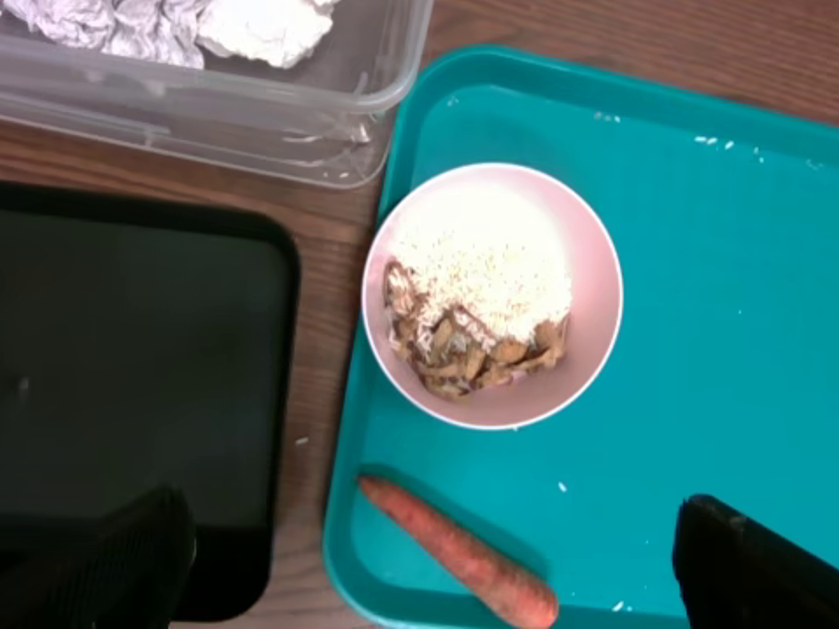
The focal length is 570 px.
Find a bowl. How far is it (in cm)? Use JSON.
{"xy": [517, 403], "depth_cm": 27.2}
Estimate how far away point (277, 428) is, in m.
0.291
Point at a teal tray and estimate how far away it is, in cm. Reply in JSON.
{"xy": [803, 232], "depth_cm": 32.7}
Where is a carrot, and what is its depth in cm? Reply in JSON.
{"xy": [501, 584], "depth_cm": 28.6}
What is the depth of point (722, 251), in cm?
32.1
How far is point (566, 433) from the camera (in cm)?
31.2
